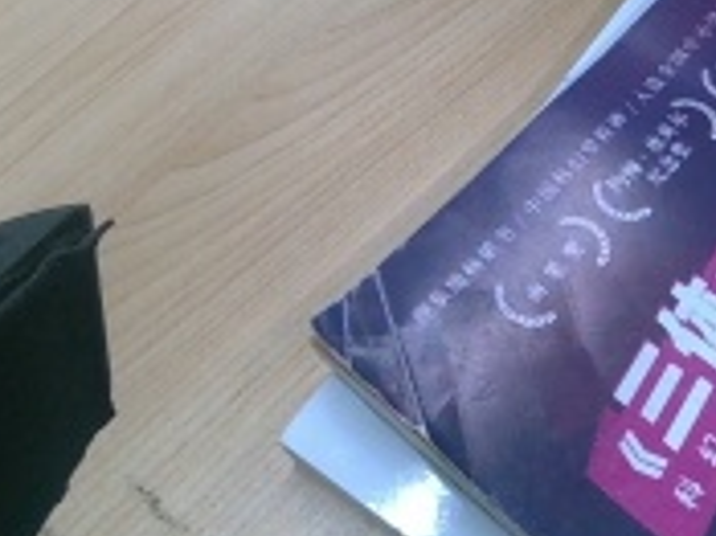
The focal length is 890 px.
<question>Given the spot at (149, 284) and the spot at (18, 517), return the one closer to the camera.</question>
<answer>The spot at (18, 517).</answer>
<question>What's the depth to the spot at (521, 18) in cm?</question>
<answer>25.3 cm.</answer>
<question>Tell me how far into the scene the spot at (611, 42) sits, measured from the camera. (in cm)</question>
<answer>21.4 cm.</answer>
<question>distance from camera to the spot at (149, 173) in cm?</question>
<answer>24.5 cm.</answer>
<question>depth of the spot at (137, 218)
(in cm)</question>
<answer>23.9 cm.</answer>
